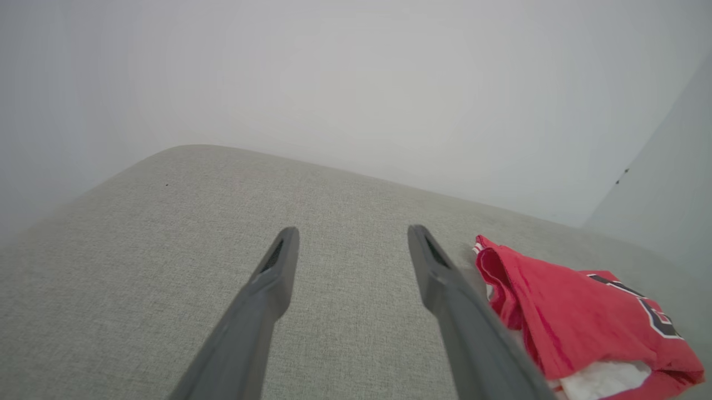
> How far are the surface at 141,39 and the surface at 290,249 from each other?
About 69.1 centimetres.
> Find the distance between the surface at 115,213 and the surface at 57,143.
About 60.1 centimetres.
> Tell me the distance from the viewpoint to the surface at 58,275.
About 21.5 centimetres.
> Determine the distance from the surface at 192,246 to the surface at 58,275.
About 10.2 centimetres.
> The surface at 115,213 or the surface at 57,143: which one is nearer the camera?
The surface at 115,213.
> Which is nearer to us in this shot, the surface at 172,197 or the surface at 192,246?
The surface at 192,246.
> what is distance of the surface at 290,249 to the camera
About 9.4 centimetres.
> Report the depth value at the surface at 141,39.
About 54.2 centimetres.
